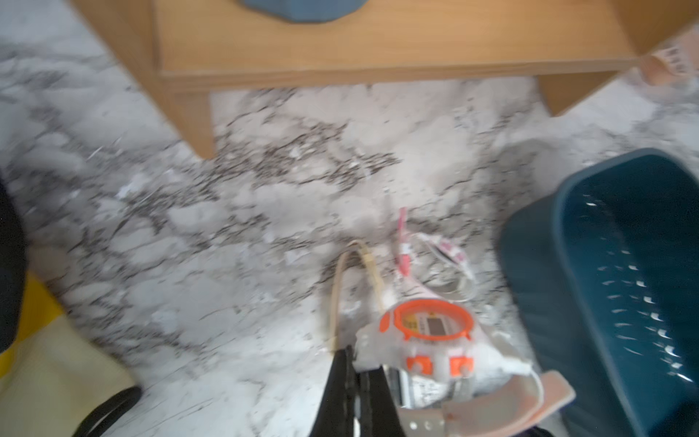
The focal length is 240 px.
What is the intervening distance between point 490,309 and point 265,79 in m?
0.227

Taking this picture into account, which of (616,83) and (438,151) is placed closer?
(438,151)

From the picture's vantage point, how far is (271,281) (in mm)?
177

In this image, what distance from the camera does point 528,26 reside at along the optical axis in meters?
0.178

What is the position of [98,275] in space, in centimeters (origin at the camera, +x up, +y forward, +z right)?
(-3.1, 15.7, -16.3)

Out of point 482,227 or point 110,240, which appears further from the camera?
point 482,227

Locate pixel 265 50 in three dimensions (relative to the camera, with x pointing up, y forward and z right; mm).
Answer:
(84, 128, -46)

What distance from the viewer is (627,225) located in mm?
233

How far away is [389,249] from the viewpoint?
0.199m

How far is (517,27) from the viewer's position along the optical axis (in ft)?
0.574

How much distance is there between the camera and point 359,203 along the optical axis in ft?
0.665

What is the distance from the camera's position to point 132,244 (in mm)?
164

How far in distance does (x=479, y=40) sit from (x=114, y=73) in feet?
0.875

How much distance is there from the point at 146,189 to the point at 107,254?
0.046 meters

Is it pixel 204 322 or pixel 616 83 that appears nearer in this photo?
pixel 204 322

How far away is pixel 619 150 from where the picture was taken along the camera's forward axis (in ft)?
0.911

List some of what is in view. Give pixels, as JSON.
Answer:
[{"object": "watch", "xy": [435, 329]}]

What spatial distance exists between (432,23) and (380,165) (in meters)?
0.096
